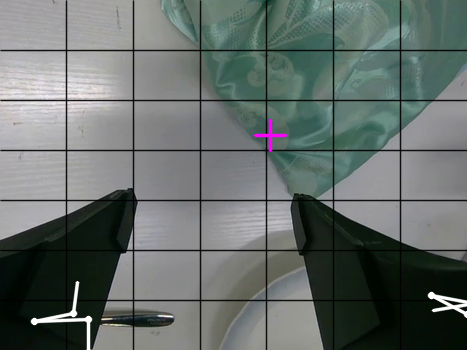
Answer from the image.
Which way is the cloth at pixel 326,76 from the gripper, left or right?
right
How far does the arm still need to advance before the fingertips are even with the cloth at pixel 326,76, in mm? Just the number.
106
